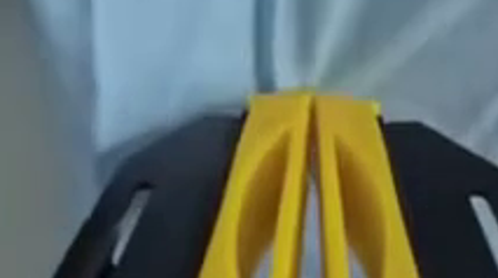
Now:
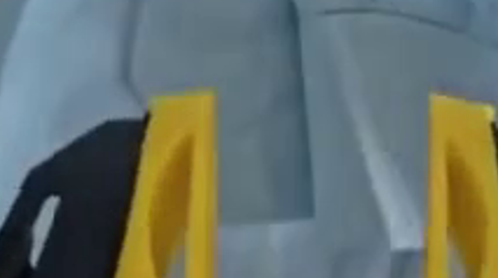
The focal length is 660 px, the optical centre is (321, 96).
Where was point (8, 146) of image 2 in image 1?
hidden
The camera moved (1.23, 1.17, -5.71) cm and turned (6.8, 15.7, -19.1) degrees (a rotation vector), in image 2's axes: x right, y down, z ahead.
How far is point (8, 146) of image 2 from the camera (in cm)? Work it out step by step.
Match in image 1: hidden, so can't triangulate
Depth by eye ≈ 20.1 cm
